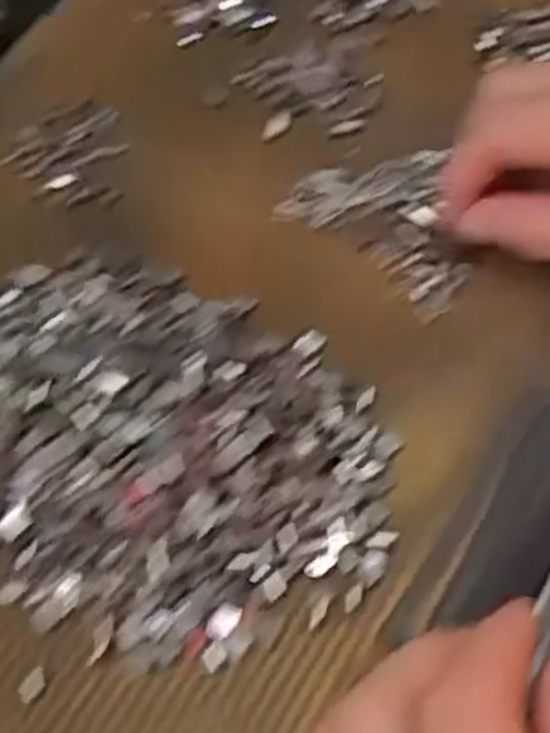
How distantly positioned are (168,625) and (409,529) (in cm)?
7.5

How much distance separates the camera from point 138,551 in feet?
0.939

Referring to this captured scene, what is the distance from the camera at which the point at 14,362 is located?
30.9 cm

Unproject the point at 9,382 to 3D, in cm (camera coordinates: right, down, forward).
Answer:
(-8.1, 0.5, 30.4)

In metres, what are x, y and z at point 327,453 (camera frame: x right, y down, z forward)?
(0.016, 0.027, 0.303)

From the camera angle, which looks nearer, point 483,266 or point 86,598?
point 86,598

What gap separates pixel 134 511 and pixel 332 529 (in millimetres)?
58

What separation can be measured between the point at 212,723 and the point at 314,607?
4.1cm

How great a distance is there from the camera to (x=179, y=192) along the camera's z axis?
367 mm

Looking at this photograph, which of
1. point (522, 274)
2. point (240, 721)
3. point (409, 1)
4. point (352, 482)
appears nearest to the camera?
point (240, 721)

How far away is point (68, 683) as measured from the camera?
276 millimetres

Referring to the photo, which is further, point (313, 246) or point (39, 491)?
point (313, 246)

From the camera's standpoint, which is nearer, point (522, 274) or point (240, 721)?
point (240, 721)

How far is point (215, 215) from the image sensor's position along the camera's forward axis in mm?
364

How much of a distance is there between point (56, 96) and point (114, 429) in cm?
16.6

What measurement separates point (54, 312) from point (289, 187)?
102 millimetres

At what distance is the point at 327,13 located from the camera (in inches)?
16.25

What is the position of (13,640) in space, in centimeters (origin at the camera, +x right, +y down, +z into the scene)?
(-7.4, 7.7, 28.3)

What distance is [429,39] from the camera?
0.402m

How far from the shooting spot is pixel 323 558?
0.286 metres

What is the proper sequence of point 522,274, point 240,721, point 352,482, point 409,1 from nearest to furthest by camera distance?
point 240,721, point 352,482, point 522,274, point 409,1

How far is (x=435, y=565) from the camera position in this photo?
28.7cm

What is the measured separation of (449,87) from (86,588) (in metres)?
0.241
